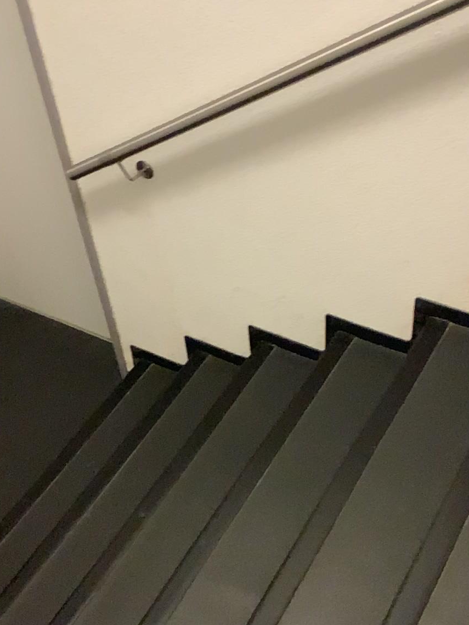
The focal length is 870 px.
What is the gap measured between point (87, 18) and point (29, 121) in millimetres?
707

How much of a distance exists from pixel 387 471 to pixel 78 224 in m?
1.40

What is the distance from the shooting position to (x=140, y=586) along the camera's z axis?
85.5 inches

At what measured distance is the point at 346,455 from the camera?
2.11m

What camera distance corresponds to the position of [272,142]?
2.22 meters

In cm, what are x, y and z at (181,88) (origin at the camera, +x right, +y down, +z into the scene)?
(-13, -57, 225)

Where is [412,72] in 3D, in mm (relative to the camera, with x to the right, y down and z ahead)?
(377, -509, 1869)

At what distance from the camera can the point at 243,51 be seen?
81.4 inches

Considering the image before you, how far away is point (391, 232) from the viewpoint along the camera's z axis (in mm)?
2186

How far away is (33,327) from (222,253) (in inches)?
53.3

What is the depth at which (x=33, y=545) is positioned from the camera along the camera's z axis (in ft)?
8.60

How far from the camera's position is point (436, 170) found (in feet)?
6.55

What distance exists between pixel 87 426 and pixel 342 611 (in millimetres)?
1587

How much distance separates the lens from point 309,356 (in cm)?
263

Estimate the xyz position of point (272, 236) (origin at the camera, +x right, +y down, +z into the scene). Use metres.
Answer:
(0.10, -0.21, 2.43)

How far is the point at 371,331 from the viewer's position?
2.47m
